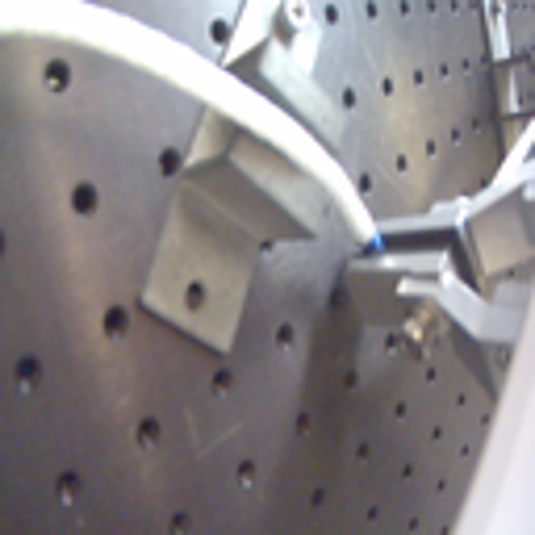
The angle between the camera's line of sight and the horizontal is 54 degrees.
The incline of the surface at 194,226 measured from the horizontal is 0 degrees.
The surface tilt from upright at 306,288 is 90 degrees.
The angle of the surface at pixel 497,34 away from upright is 86 degrees.
